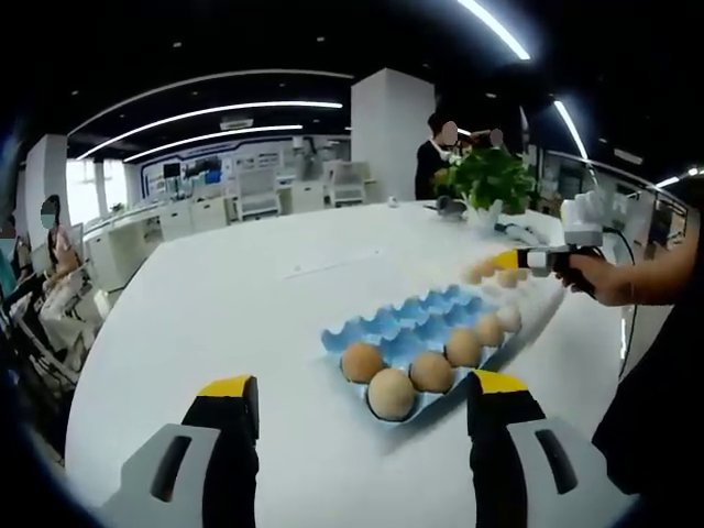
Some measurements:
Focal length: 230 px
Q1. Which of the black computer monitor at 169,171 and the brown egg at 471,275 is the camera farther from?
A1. The black computer monitor.

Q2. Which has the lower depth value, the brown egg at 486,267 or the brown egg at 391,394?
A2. The brown egg at 391,394.

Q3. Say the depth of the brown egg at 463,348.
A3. ~21.1 cm.

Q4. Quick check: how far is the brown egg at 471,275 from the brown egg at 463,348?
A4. ~18.9 cm.

